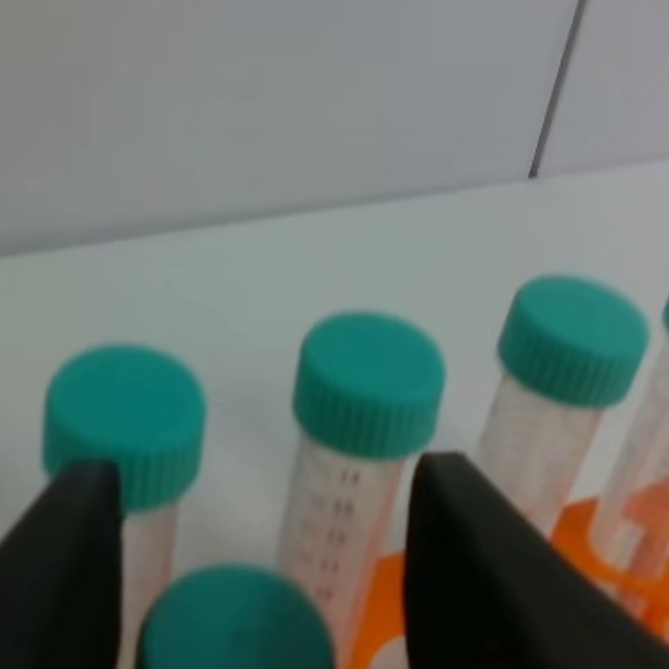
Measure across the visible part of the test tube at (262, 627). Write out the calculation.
True size ≈ 1.5 cm
Opposite edges: (145, 627), (326, 627)
Apparent size = 326 − 145 = 181 px
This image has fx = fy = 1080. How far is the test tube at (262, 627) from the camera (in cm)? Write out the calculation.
Depth = focal length × true size ÷ apparent size = 1080 × 1.5 ÷ 181 = 9.0 cm
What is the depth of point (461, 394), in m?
0.304
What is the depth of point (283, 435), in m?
0.282
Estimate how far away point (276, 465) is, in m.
0.272
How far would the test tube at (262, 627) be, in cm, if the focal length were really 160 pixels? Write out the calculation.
Depth = focal length × true size ÷ apparent size = 160 × 1.5 ÷ 181 = 1.3 cm
